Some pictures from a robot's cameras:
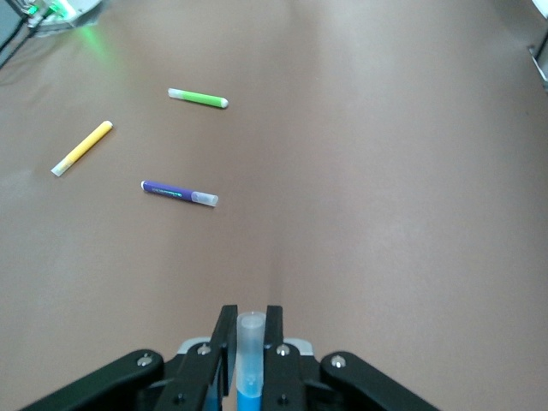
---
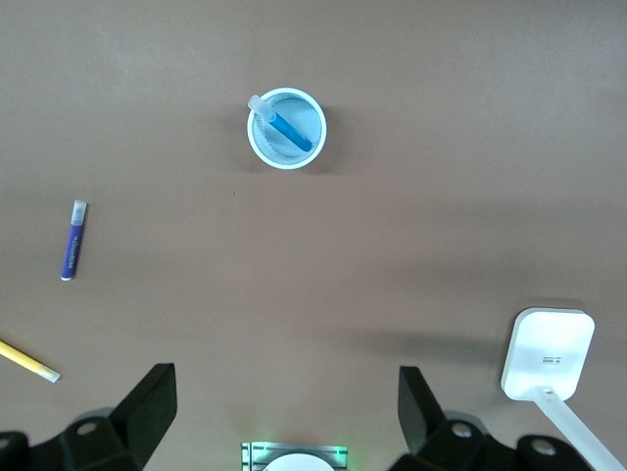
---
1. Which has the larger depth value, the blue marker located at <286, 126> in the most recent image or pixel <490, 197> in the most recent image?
pixel <490, 197> in the most recent image
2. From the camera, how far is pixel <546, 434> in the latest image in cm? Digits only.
67.1
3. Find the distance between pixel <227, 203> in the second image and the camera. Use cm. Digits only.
55.8
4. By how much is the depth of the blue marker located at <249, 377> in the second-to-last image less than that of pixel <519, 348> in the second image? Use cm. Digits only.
45.8
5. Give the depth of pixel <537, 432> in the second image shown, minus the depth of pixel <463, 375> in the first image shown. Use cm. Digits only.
37.6
